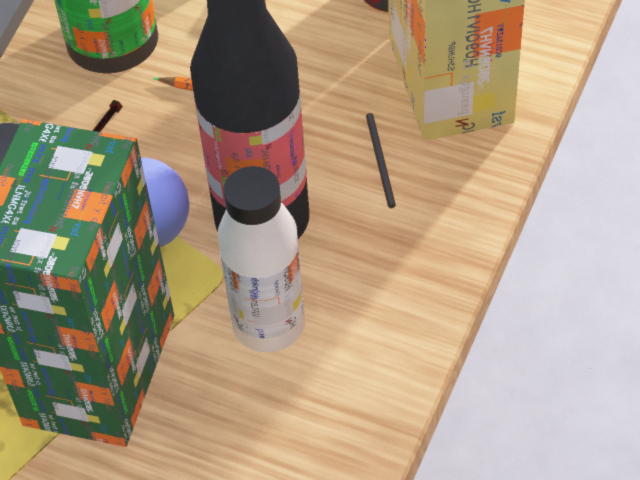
<question>please estimate depth for point <393, 418>
Tell me briefly.</question>
<answer>About 0.895 m from the camera.</answer>
<question>please estimate depth for point <231, 114>
Tell me briefly.</question>
<answer>About 0.863 m from the camera.</answer>
<question>please estimate depth for point <432, 122>
Tell me briefly.</question>
<answer>About 1.002 m from the camera.</answer>
<question>please estimate depth for the bolt near <108, 115>
Tell me briefly.</question>
<answer>About 1.033 m from the camera.</answer>
<question>please estimate depth for the bottle near <260, 262>
Tell me briefly.</question>
<answer>About 0.853 m from the camera.</answer>
<question>please estimate depth for the box near <79, 281>
Tell me briefly.</question>
<answer>About 0.759 m from the camera.</answer>
<question>Please compare point <146, 198> and point <437, 126> and say which is nearer to the camera. Answer in a sentence.</question>
<answer>It looks like point <146, 198> is nearer.</answer>
